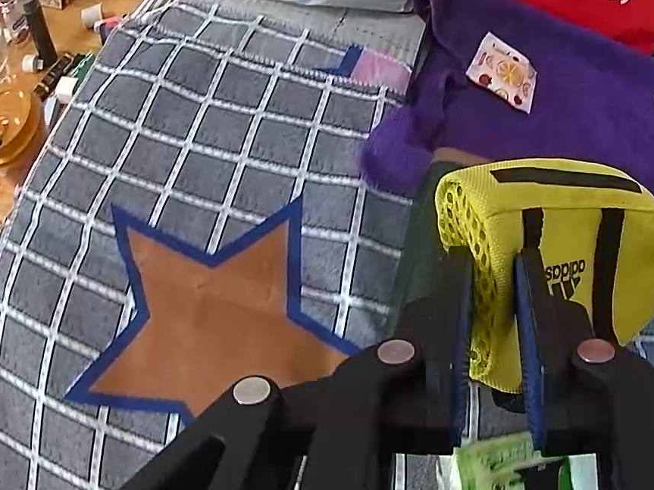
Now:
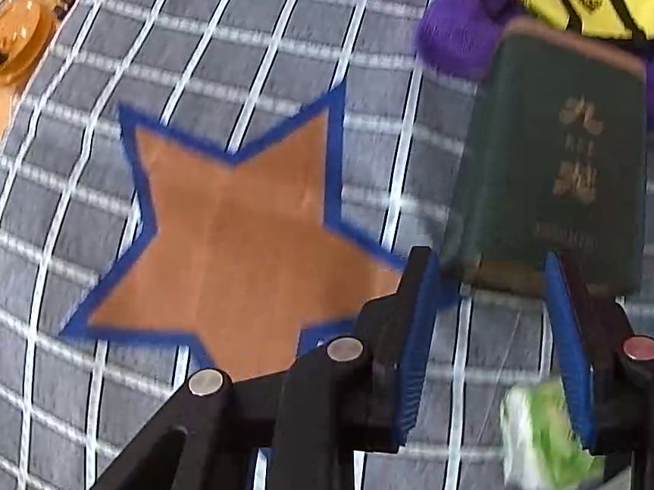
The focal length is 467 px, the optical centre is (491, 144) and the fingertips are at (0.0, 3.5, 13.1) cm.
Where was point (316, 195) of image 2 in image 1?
[280, 292]
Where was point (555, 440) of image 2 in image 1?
out of view
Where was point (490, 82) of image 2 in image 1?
[423, 195]
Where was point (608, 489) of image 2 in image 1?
out of view
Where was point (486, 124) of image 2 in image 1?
[420, 231]
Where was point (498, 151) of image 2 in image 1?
[433, 251]
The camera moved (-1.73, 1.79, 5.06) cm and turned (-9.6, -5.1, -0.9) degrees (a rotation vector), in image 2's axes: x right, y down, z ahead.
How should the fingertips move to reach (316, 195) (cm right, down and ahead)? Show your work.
In image 1: (280, 292)
Lens distortion: too large to triangulate
Depth by eye ~ 21.4 cm
Right of the camera ~ -8.5 cm
Down from the camera ~ 2.5 cm
From the fingertips = (right, down, depth) - fingertips = (-8.5, 2.5, 21.4) - (0.0, 3.5, 13.1) = (-8.5, -1.0, 8.3) cm
Would the fingertips close on that exact spot? no
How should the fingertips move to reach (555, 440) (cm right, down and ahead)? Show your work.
In image 1: out of view, so can't triangulate
Depth by eye ~ 17.4 cm
Right of the camera ~ 2.8 cm
Down from the camera ~ 13.1 cm
From the fingertips = (right, down, depth) - fingertips = (2.8, 13.1, 17.4) - (0.0, 3.5, 13.1) = (2.8, 9.6, 4.3) cm
Would the fingertips close on that exact spot? no
